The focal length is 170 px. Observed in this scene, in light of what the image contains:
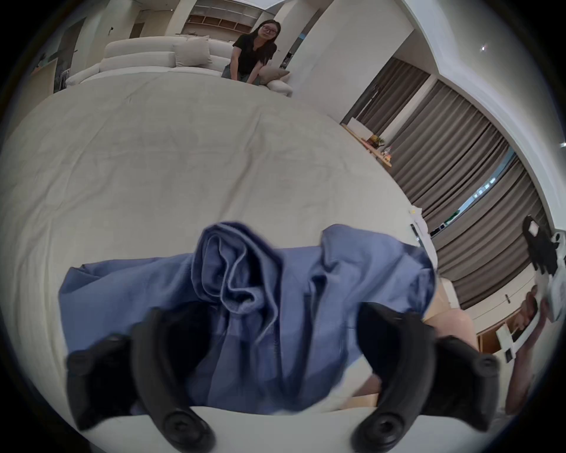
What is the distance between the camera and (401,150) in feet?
7.59

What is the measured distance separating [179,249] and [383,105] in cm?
390.5

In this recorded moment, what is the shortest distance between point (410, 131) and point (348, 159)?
9.846 ft

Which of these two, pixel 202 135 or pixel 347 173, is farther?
pixel 347 173

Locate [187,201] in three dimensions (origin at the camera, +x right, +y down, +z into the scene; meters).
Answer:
(-0.094, -0.025, 0.145)

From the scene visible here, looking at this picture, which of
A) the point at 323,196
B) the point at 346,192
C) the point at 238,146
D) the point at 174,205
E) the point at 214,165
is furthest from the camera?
the point at 346,192

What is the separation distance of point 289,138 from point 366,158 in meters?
0.49

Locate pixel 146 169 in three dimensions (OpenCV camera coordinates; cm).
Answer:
(-15.0, -6.4, 13.7)

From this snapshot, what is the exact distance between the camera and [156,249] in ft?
0.36

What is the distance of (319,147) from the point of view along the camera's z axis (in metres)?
0.41

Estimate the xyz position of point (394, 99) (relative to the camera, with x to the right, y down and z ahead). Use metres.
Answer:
(2.149, -2.471, 2.112)

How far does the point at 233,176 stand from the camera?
0.19 metres

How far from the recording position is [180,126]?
7.85 inches

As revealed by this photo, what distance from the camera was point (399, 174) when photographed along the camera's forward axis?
8.054 feet

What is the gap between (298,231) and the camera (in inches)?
7.79

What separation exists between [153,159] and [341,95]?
2.21m

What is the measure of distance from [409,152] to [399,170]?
404 mm

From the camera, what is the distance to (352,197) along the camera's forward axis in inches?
12.99

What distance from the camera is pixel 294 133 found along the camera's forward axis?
38.6cm

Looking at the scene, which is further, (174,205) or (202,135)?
(202,135)

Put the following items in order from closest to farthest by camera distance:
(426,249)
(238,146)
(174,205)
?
1. (174,205)
2. (238,146)
3. (426,249)

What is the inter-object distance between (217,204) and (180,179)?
5.3 cm

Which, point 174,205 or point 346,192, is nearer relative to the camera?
point 174,205
